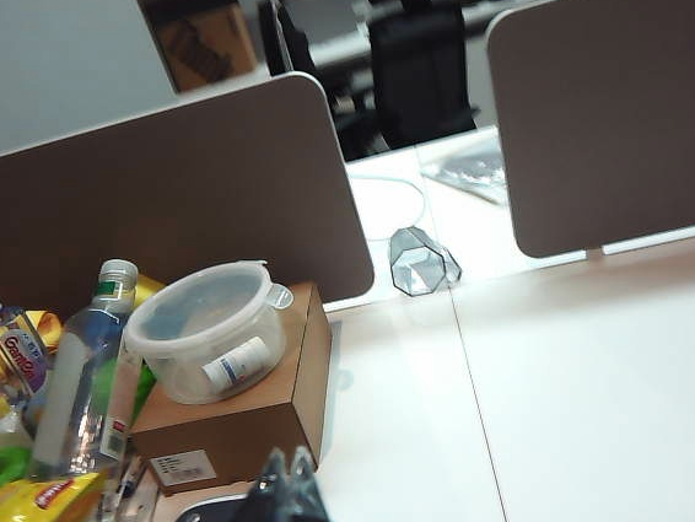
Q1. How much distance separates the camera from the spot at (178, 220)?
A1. Depth: 0.738 m.

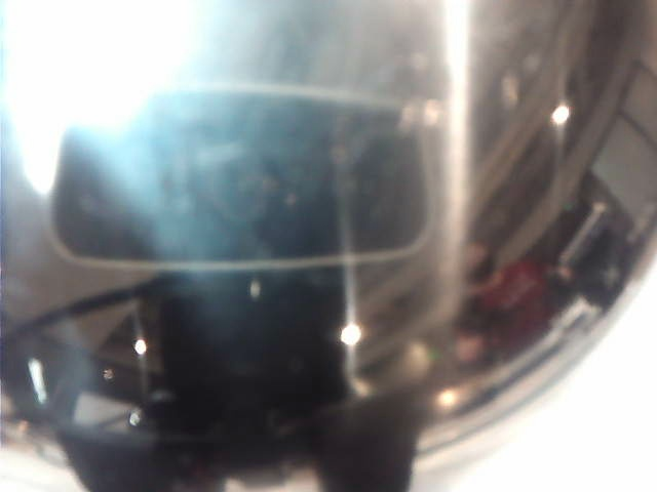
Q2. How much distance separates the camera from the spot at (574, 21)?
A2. Depth: 0.309 m.

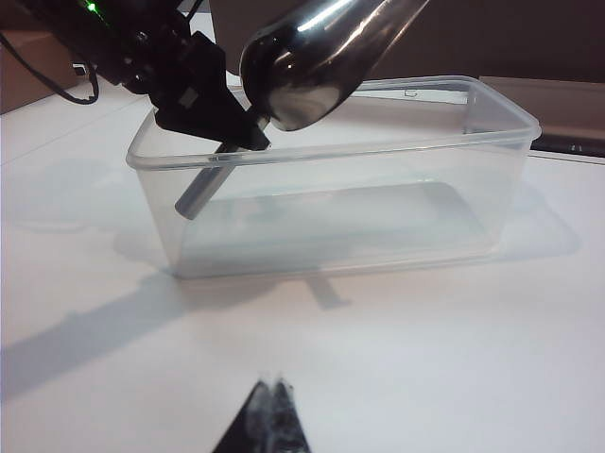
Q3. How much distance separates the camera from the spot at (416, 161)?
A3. Depth: 0.300 m.

